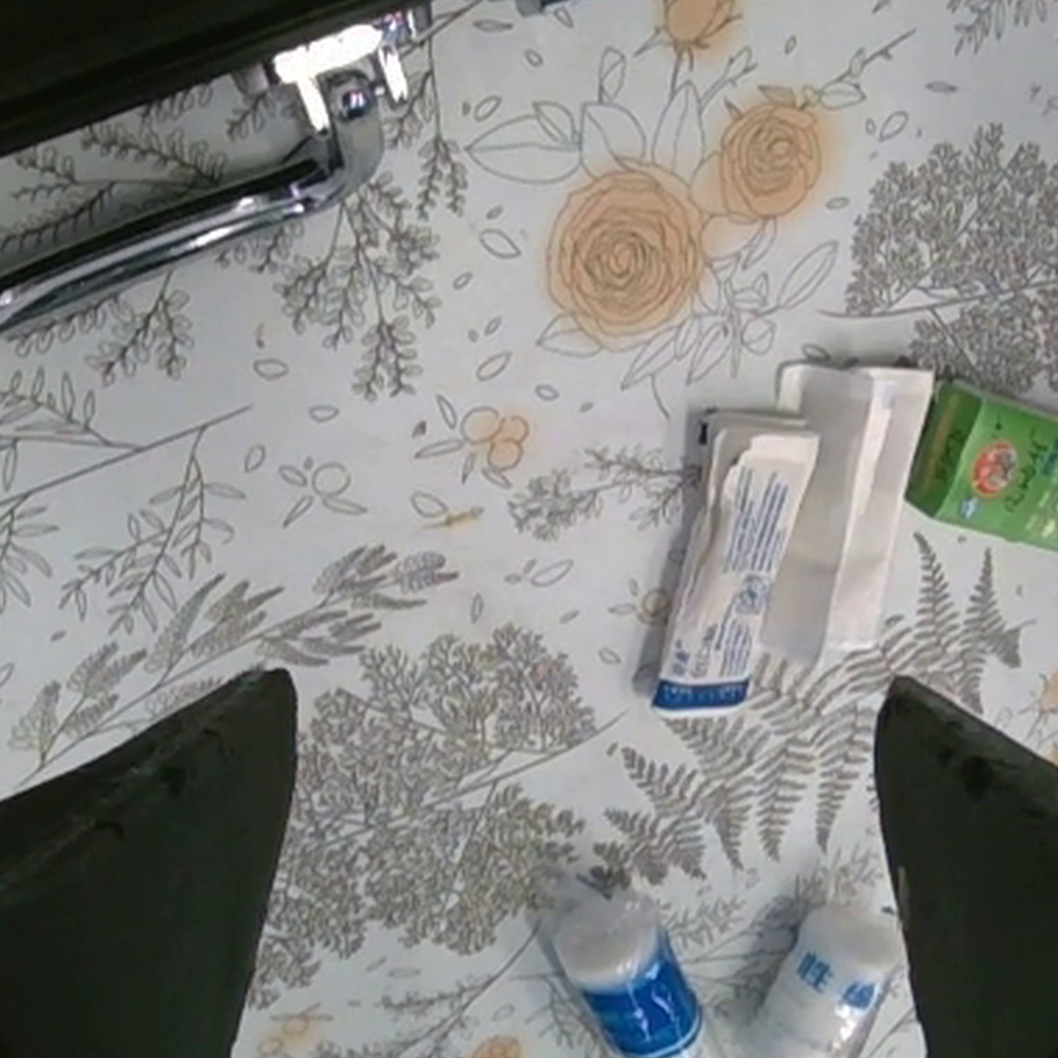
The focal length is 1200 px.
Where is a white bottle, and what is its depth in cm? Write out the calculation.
Location: (616, 956)
Endpoints: (605, 1037), (693, 996)
Apparent size = sqrt((693 - 605)^2 + (1037 - 996)^2) = 97 px
Actual size: about 2.8 cm
Distance from the camera = focal length * actual size / apparent size = 1200 * 2.8 / 97 = 34.6 cm
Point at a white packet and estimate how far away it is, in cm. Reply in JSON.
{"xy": [764, 452], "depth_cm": 29.7}
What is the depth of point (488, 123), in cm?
25.3
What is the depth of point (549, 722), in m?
0.325
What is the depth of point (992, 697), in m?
0.386
